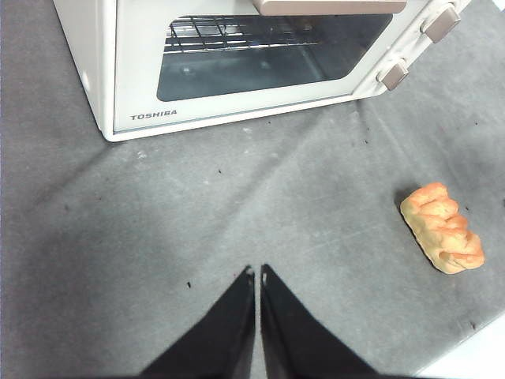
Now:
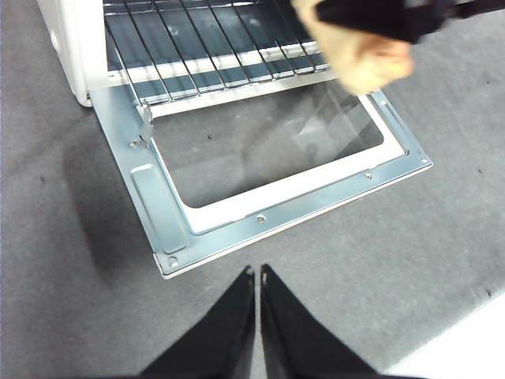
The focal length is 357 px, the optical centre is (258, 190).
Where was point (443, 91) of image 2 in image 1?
[435, 131]
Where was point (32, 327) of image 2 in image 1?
[54, 349]
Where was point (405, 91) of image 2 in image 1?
[399, 129]
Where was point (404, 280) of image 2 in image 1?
[396, 312]
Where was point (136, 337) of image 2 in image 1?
[149, 361]
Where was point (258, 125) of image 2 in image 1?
[264, 160]
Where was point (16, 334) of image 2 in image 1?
[39, 356]
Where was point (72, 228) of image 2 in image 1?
[93, 255]
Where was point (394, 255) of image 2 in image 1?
[387, 287]
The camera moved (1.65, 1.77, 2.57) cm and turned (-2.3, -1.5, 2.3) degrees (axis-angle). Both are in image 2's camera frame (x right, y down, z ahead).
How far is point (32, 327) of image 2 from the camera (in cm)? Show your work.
In image 1: (54, 349)
Lens distortion: small
Corrected for the turn = (54, 349) rotated by (2.3, 1.5, -2.3) degrees = (76, 338)
Parallax in x = 76 - 32 = 44 px
Pixels from centre = 76 - 258 = -182 px
Depth = (focal length * move right - pixels from centre * move ahead) / parallax = (357 * 1.65 - (-182) * 2.57) / 44 = (589.05 - (-467.74)) / 44 = 1056.79 / 44 = 24.0 cm
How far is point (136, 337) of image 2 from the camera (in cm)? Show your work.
In image 1: (149, 361)
Lens distortion: small
Corrected for the turn = (149, 361) rotated by (2.3, 1.5, -2.3) degrees = (167, 346)
Parallax in x = 167 - 136 = 31 px
Pixels from centre = 167 - 258 = -91 px
Depth = (focal length * move right - pixels from centre * move ahead) / parallax = (357 * 1.65 - (-91) * 2.57) / 31 = (589.05 - (-233.87)) / 31 = 822.92 / 31 = 26.5 cm
